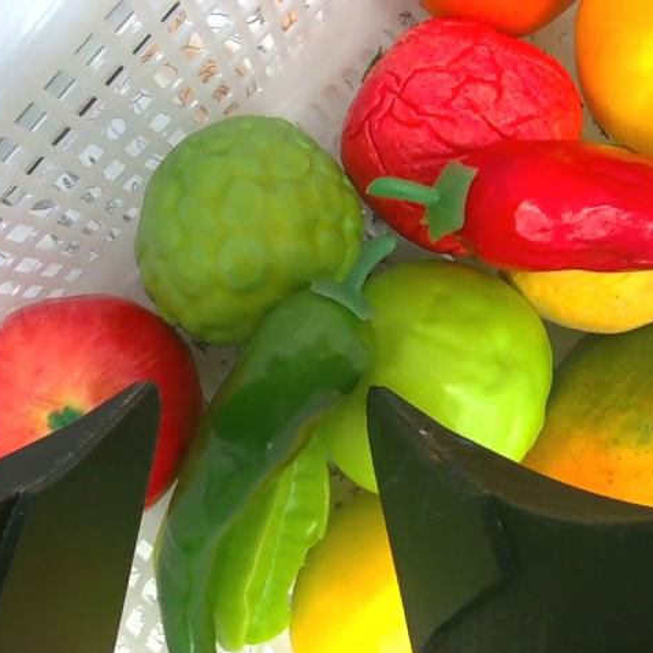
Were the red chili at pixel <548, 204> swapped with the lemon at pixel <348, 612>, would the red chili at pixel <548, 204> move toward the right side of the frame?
No

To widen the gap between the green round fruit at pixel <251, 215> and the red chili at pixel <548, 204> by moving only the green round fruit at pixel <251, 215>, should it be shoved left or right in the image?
Left

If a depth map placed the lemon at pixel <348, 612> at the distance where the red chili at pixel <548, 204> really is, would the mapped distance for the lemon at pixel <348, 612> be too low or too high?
Too low

